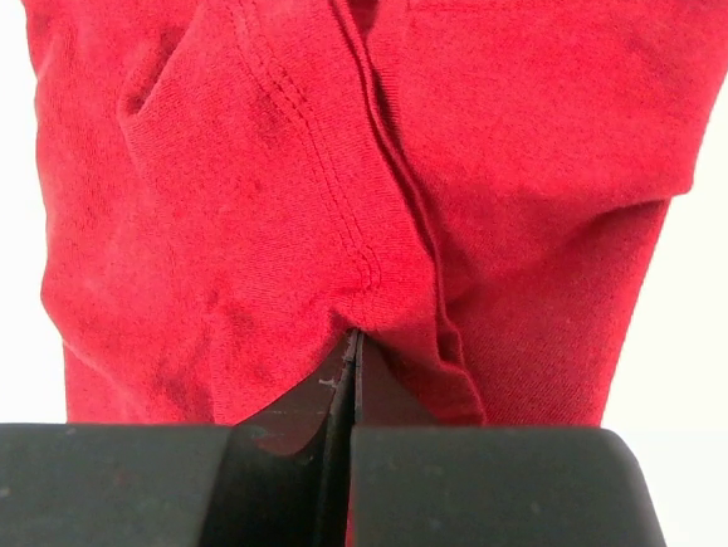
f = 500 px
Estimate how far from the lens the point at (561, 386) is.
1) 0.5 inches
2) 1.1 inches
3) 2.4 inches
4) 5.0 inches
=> 4
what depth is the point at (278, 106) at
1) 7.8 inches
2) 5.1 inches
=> 2
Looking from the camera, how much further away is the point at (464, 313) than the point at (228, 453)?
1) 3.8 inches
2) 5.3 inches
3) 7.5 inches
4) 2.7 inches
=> 1
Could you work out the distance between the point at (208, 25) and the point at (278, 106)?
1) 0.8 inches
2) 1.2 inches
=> 2
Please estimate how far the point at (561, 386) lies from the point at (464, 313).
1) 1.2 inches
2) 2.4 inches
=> 1
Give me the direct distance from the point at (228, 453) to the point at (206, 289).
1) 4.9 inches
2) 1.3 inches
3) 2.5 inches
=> 1
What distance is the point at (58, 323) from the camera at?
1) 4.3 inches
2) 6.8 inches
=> 2
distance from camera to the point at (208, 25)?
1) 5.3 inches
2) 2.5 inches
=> 1
